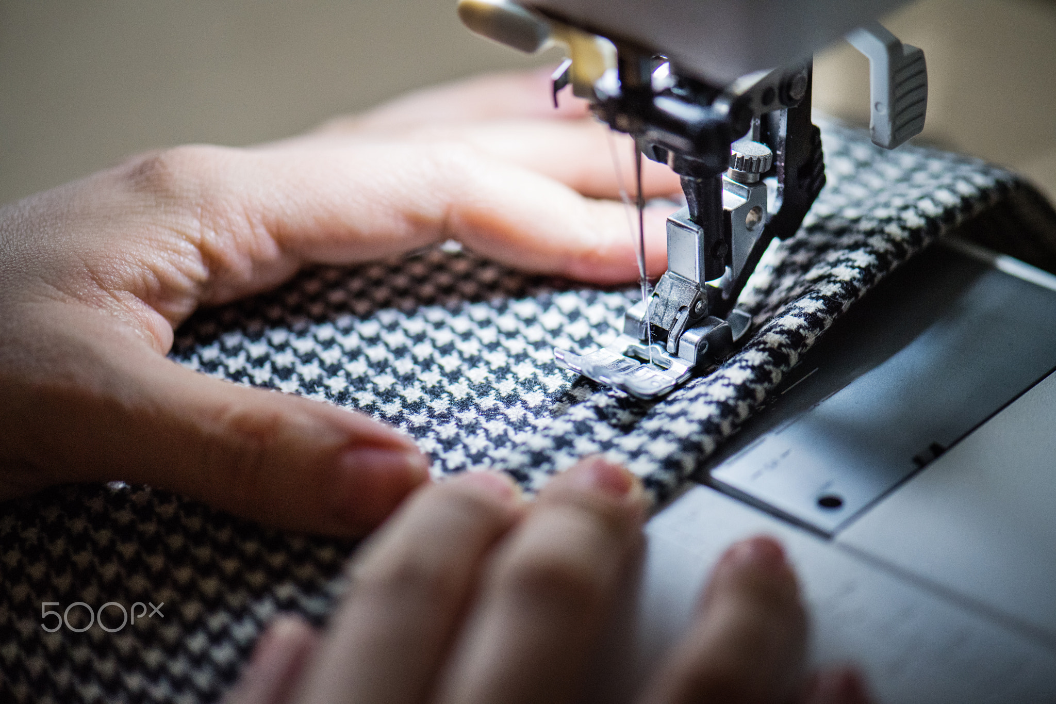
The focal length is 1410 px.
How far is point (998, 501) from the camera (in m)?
0.20
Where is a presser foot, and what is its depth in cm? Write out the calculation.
Pixel: (655, 359)
Edge pixels: (560, 365), (748, 329)
Size in the image = sqrt((748 - 560)^2 + (365 - 329)^2) = 191 px
Physical size ≈ 3.0 cm
Distance from the camera = focal length * physical size / size in the image = 1410 * 3.0 / 191 = 22.1 cm
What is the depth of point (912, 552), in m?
0.19
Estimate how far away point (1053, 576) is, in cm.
18.9
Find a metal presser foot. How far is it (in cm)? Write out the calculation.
Pixel: (689, 287)
Edge pixels: (629, 393), (769, 148)
Size in the image = sqrt((769 - 629)^2 + (393 - 148)^2) = 282 px
Physical size ≈ 4.4 cm
Distance from the camera = focal length * physical size / size in the image = 1410 * 4.4 / 282 = 22.0 cm
